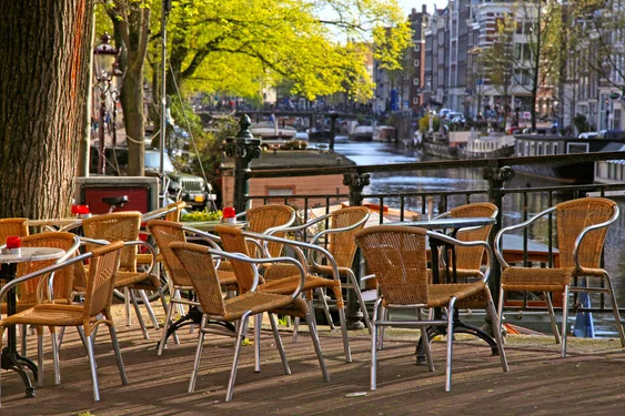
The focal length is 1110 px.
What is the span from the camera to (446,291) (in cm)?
612

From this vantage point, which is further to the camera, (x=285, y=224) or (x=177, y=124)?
(x=177, y=124)

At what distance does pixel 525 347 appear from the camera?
689 cm

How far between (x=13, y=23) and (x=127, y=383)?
10.8 feet

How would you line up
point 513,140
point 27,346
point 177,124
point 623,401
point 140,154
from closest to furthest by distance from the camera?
1. point 623,401
2. point 27,346
3. point 140,154
4. point 177,124
5. point 513,140

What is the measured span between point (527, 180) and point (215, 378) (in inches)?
1957

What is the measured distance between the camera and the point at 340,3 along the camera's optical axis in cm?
2789

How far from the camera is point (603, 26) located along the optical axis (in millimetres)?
53368

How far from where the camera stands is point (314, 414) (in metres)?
5.22

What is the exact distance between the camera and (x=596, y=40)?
5377cm

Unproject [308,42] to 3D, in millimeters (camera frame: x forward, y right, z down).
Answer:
(26999, -108, -4015)

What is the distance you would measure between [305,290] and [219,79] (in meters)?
26.3

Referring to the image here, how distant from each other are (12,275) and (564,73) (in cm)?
6587

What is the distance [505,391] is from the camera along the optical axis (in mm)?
5625

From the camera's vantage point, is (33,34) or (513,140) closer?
(33,34)

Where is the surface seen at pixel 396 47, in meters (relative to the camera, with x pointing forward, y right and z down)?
(29.45, 2.23, -4.26)

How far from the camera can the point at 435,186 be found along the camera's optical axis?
177 ft

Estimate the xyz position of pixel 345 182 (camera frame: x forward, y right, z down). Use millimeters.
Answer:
(8305, 249, -191)

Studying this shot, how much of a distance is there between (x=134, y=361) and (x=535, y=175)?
50.0 metres

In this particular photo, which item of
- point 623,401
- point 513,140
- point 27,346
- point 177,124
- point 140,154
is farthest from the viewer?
point 513,140

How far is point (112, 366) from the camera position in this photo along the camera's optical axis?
6.55m

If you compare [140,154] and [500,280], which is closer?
[500,280]

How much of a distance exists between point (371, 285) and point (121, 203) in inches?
274
